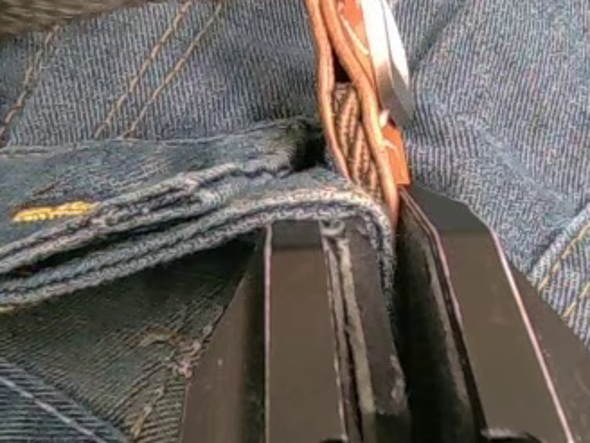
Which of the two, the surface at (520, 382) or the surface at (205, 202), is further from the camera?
The surface at (205, 202), it's more distant.
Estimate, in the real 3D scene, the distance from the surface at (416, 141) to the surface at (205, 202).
Just about 4.4cm.
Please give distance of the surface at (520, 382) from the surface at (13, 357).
~8.0cm
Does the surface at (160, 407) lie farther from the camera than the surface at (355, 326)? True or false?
True
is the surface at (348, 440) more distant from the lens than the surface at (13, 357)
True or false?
False
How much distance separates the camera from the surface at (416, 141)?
Looks like 11.9cm.
